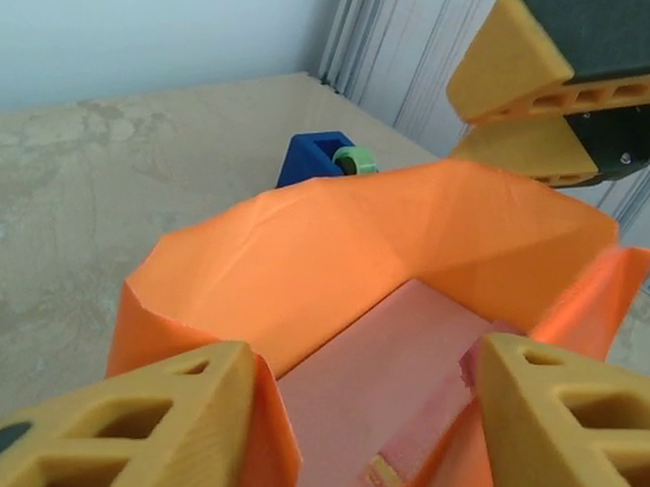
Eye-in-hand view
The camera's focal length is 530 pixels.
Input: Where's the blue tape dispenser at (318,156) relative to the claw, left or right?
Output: Left, I think.
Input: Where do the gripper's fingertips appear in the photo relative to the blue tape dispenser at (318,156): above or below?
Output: In the photo, the gripper's fingertips are below the blue tape dispenser at (318,156).
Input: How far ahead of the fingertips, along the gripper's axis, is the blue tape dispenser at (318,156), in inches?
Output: 13 in in the pointing direction.
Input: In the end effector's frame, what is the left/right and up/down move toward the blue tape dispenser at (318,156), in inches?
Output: Move the gripper 1 in left and 5 in down.
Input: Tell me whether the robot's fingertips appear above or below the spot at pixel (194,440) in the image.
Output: In the image, the robot's fingertips are above the spot at pixel (194,440).
